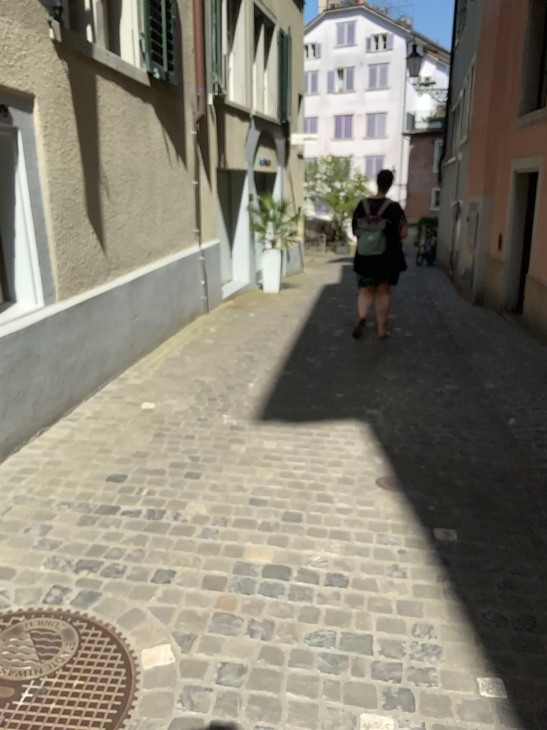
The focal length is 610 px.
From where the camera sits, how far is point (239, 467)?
3102 mm

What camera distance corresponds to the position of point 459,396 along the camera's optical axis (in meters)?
4.33

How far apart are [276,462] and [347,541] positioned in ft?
2.67

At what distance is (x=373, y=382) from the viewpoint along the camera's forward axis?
4.63 m

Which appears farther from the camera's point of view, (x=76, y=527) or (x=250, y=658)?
(x=76, y=527)

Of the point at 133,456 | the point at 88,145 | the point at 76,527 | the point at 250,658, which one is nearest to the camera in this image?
the point at 250,658

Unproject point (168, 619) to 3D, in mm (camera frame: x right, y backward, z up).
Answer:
(-342, -1968, -822)

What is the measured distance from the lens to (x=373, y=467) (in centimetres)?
315

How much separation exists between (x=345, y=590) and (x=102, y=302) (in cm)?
302

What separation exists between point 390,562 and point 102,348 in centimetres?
282

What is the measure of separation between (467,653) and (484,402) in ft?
8.47

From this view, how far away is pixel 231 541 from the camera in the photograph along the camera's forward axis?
7.95ft

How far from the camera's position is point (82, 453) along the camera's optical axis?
3.18m

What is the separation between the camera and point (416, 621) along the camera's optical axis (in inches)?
78.1

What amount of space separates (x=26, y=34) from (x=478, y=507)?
3398 mm

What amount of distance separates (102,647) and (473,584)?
4.19 ft

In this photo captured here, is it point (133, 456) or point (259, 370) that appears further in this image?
point (259, 370)

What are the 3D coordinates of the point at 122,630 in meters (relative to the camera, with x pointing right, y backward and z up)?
(-0.47, -1.91, -0.83)

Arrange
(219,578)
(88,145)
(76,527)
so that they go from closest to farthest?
(219,578) → (76,527) → (88,145)

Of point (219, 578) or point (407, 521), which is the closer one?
point (219, 578)

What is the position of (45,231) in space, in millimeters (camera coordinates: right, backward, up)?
(-1330, -3555, 765)

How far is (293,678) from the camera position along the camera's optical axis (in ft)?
5.72

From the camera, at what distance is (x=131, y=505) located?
8.79 ft
